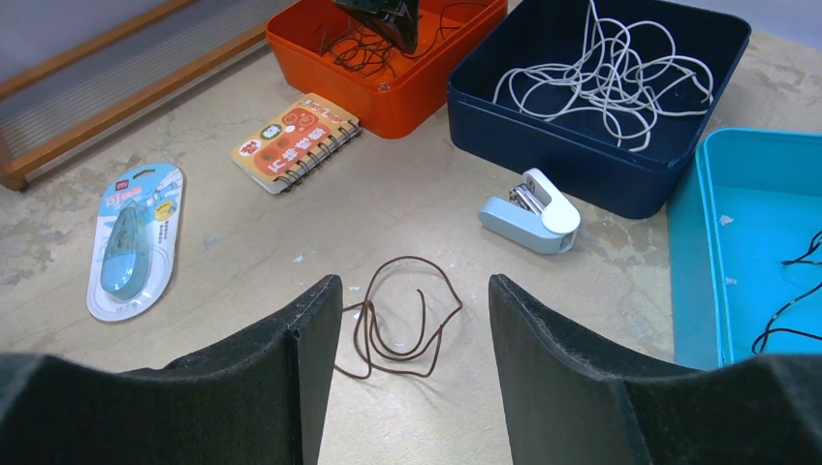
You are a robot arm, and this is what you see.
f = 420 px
Prompt: Which half of the photo could be discarded by mistake without losing the stapler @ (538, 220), right or left?
Response: Left.

Prompt: Someone directly in front of the camera, looking back at it, wants to face the stapler. Should they turn left or right?
Response: Left.

